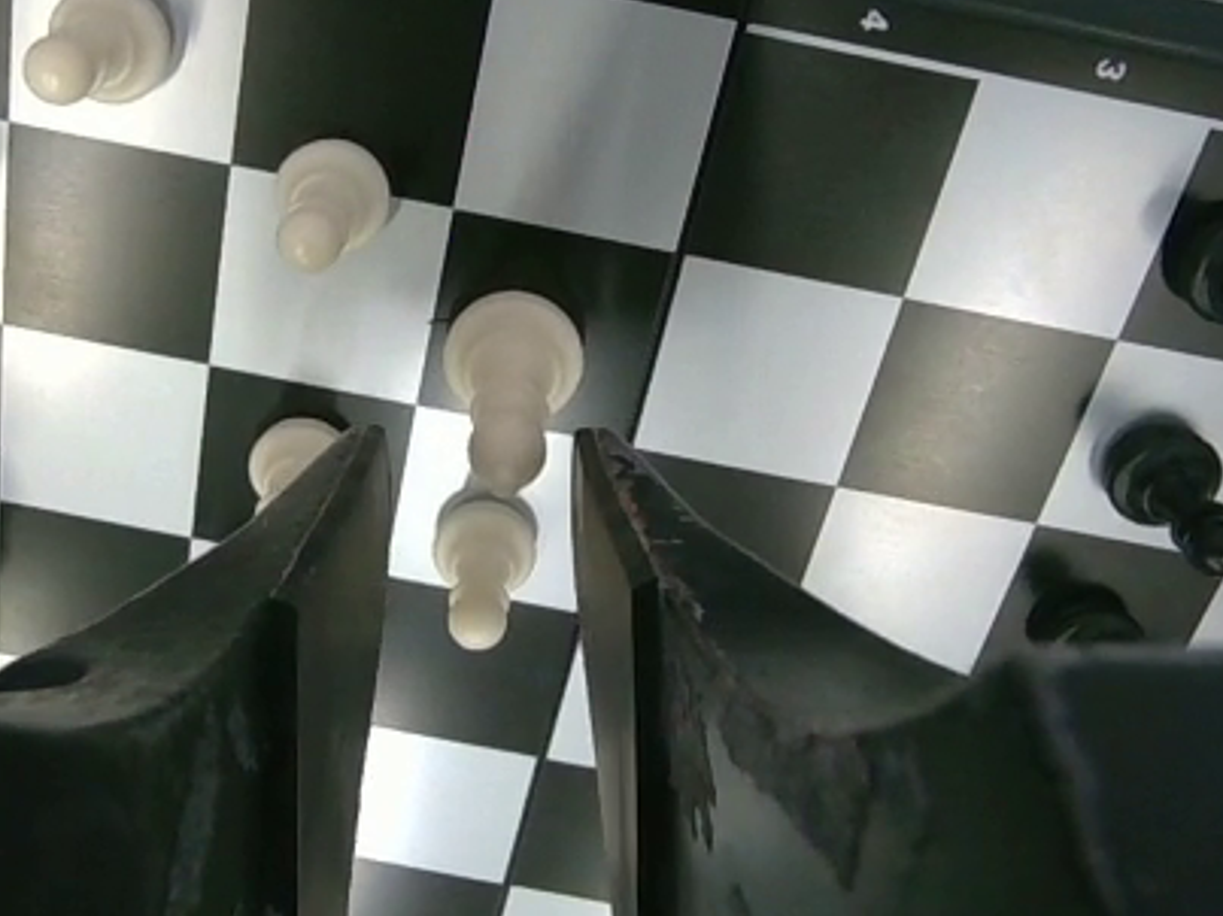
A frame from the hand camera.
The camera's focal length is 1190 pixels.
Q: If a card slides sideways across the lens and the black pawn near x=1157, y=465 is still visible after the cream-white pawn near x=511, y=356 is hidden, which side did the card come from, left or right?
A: left
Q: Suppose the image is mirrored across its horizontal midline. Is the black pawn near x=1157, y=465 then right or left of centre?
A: right
